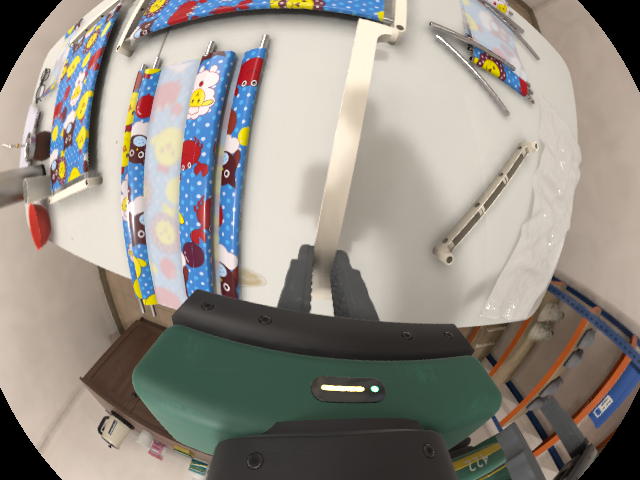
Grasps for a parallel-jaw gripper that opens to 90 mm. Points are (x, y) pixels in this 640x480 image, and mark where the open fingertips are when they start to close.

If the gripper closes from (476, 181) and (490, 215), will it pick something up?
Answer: Yes

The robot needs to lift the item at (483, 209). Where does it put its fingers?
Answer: [[484, 178], [495, 203]]

